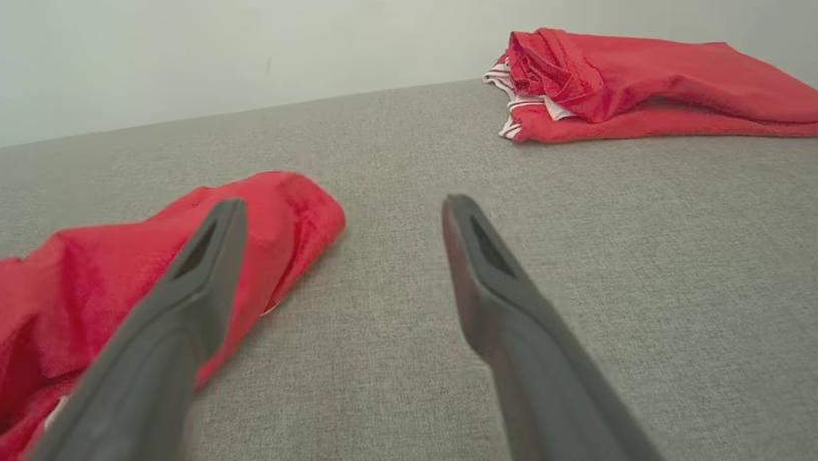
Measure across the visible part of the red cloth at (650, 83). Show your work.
Actual span: about 19.7 cm
Edge pixels: (514, 87), (795, 79)
Apparent span = sqrt((795 - 514)^2 + (87 - 79)^2) = 281 px
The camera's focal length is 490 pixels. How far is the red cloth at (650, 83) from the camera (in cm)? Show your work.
Distance = focal length * actual span / apparent span = 490 * 19.7 / 281 = 34.4 cm
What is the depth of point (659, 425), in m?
0.173
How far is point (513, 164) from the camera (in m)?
0.315
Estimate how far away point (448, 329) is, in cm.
21.9
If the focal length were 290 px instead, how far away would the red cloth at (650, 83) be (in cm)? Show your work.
Distance = focal length * actual span / apparent span = 290 * 19.7 / 281 = 20.3 cm
